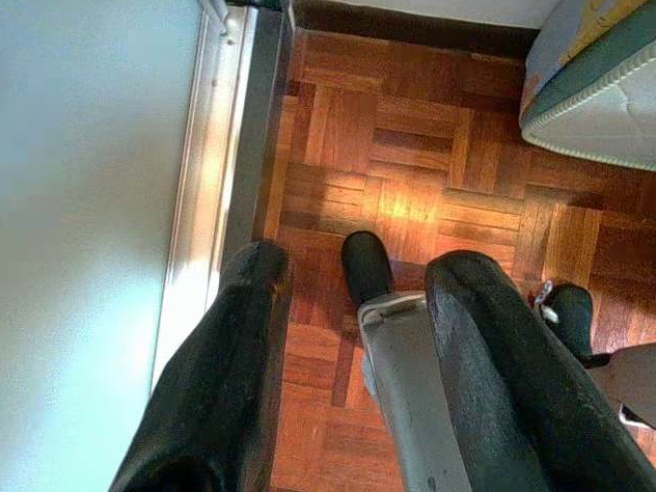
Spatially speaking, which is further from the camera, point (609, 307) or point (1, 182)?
point (609, 307)

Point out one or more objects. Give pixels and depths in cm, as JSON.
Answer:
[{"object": "parquet floor", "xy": [411, 132], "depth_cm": 63.5}]

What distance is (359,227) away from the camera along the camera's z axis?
2.115ft

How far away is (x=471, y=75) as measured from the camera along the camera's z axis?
62.6 cm

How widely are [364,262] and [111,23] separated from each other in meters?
0.425

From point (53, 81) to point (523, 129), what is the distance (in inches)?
21.27

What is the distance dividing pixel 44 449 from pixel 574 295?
2.207ft

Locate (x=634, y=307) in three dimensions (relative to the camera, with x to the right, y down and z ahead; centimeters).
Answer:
(47.1, 9.5, 63.7)

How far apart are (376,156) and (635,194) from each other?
399mm

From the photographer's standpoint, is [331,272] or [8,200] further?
[331,272]

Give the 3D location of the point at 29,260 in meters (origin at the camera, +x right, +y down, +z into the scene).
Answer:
(-0.185, 0.009, 0.258)

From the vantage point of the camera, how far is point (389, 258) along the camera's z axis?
0.645m

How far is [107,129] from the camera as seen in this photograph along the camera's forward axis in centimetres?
31.6

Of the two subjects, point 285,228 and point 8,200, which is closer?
point 8,200

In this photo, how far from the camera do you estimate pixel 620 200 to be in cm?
63.1

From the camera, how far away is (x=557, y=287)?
2.102 feet

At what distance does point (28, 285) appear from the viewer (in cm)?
26.1

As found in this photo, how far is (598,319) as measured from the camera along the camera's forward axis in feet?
2.105
